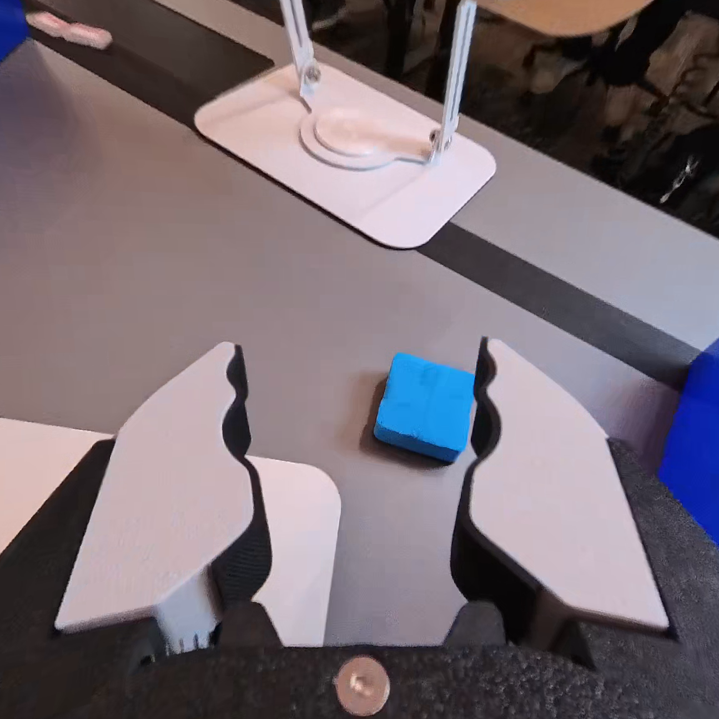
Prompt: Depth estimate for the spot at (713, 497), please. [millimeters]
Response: 186

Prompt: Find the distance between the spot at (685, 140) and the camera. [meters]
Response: 1.531

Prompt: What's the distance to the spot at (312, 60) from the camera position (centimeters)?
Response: 39.5

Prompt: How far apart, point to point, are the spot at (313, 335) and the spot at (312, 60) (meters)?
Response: 0.270

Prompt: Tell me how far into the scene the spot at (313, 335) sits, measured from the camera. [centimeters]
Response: 28.0

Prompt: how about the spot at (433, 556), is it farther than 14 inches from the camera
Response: No.

